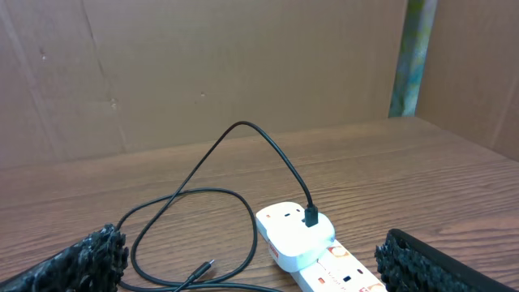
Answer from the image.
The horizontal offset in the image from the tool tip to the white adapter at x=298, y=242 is 4.0 centimetres right.
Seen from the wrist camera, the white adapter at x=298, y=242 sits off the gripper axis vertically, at 12.7 centimetres down.
